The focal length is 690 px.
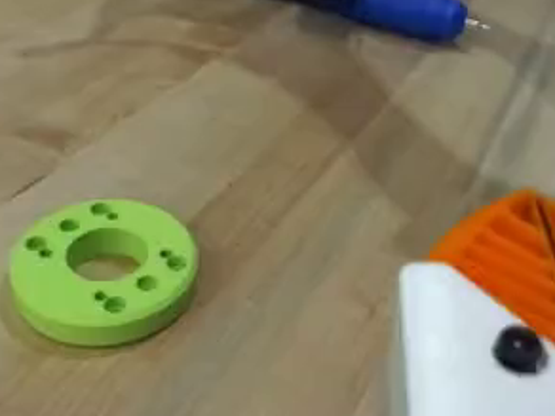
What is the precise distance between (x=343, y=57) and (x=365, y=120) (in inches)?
3.77

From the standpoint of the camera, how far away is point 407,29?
0.62m

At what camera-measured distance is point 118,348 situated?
34.1 centimetres

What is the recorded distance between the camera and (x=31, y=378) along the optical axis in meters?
0.33

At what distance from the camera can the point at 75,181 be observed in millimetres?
429

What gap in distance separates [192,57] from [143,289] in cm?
25.8

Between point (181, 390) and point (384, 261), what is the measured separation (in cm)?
14.1

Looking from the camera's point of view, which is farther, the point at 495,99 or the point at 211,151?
the point at 495,99

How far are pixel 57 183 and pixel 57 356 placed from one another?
0.13 m

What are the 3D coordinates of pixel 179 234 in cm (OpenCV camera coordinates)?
(-5.0, 1.4, 37.4)

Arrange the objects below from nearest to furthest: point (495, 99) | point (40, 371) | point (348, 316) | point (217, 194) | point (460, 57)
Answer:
point (40, 371), point (348, 316), point (217, 194), point (495, 99), point (460, 57)

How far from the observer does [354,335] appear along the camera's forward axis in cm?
36.0

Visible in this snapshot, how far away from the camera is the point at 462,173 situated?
0.48m

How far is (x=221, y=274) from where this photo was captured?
38.4 centimetres

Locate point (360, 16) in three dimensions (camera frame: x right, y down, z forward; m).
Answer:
(0.077, -0.177, 0.629)

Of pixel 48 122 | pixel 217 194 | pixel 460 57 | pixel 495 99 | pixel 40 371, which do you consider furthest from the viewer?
pixel 460 57

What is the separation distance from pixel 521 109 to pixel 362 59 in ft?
0.47

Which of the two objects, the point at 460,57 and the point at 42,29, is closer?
the point at 42,29

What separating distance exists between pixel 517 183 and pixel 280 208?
0.18m

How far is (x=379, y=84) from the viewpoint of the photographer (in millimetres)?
559

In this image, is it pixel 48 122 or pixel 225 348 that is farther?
pixel 48 122

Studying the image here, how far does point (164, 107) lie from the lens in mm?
500

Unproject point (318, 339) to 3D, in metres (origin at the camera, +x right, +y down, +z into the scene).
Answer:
(0.022, 0.067, 0.356)
